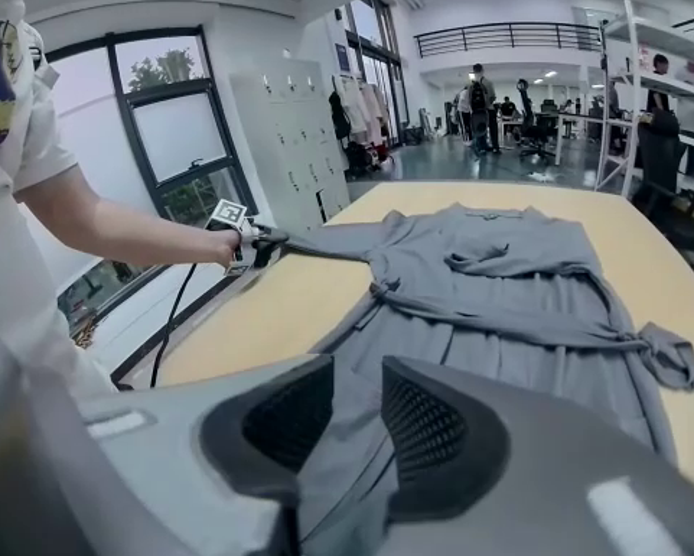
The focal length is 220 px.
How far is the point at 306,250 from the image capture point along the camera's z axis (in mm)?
551

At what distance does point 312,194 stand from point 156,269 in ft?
5.535

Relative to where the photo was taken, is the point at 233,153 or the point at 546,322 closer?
the point at 546,322

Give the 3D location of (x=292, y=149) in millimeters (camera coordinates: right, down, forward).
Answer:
(-520, -1174, 1771)

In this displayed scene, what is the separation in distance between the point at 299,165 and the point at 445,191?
1635mm

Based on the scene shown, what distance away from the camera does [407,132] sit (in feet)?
16.063

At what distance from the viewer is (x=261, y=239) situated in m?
0.501

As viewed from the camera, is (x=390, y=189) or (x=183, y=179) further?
(x=183, y=179)

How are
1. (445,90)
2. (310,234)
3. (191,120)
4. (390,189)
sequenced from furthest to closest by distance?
(445,90) → (191,120) → (390,189) → (310,234)

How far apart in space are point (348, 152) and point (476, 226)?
303.2cm

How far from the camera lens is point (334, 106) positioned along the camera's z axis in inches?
94.71

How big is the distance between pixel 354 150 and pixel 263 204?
1.606 meters

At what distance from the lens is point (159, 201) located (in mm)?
1536

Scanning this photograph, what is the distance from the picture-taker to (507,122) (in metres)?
4.495

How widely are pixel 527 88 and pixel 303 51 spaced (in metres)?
3.135

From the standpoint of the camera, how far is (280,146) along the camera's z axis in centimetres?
167.0

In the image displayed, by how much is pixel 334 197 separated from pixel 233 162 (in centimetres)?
119.5

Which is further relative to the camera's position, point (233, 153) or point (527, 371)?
point (233, 153)

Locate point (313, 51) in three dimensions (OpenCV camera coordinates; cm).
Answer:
(-49.3, -304.3, 202.5)

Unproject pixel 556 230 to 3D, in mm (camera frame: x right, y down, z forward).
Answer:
(468, -94, 360)

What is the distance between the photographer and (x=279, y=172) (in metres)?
1.816

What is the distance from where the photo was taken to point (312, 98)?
1771mm

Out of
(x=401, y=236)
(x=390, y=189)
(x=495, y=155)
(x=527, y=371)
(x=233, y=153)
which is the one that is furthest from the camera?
(x=495, y=155)
